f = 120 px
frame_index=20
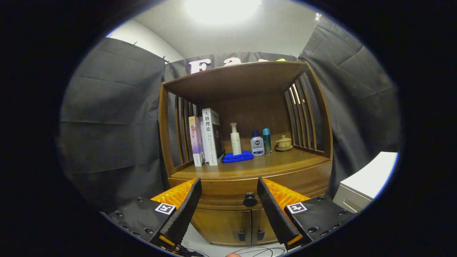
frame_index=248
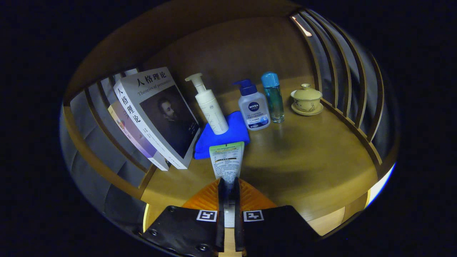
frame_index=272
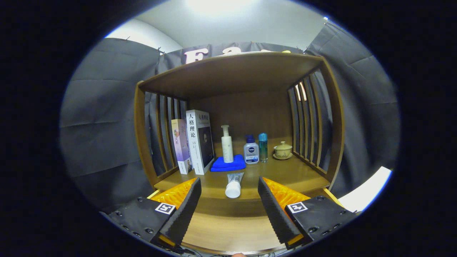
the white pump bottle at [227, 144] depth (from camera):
18.7 inches
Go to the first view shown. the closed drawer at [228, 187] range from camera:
11.8 inches
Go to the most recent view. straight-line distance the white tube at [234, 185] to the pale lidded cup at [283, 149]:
11.7 inches
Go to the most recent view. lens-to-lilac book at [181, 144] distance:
15.2 inches
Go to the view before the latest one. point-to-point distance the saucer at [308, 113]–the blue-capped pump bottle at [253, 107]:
5.8 inches
